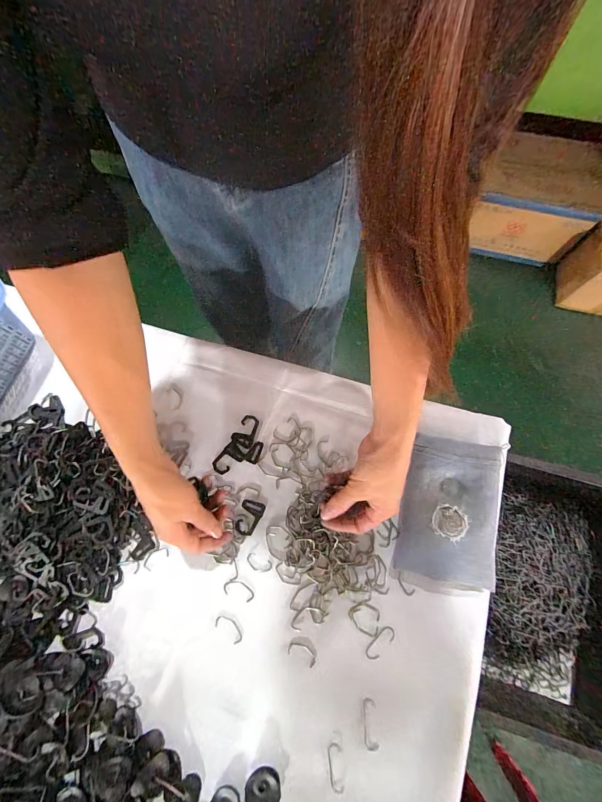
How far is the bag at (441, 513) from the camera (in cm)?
39.9
